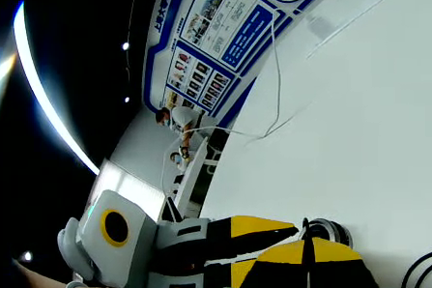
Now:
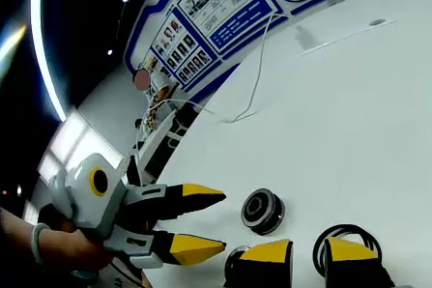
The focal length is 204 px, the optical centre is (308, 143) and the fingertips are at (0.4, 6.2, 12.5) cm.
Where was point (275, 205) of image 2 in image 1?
[340, 239]
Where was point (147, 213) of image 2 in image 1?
[189, 256]
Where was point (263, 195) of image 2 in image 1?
[320, 228]
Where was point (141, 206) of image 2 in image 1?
[179, 249]
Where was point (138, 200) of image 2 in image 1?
[174, 243]
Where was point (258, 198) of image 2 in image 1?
[317, 231]
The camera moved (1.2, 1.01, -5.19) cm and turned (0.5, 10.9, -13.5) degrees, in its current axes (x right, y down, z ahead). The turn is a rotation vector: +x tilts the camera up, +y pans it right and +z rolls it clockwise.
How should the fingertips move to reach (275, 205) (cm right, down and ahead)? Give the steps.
Match in image 1: (340, 239)
Lens distortion: too large to triangulate
Estimated depth ≈ 17.5 cm
Right of the camera ≈ -2.9 cm
Down from the camera ≈ 5.6 cm
Offset = (right, down, depth) − fingertips = (-2.9, 5.6, 17.5) − (0.4, 6.2, 12.5) = (-3.3, -0.6, 5.0) cm
Between the fingers? no
